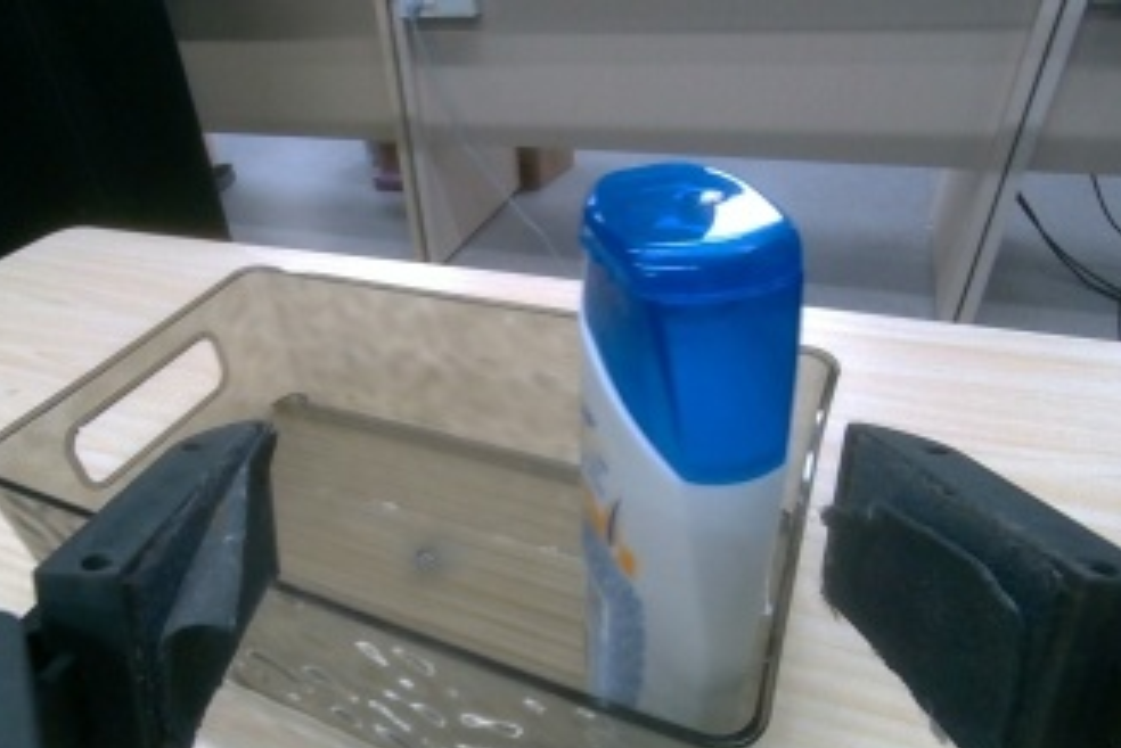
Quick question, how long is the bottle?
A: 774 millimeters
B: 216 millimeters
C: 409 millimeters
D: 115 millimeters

D: 115 millimeters

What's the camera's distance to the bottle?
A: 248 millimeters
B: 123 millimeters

B: 123 millimeters

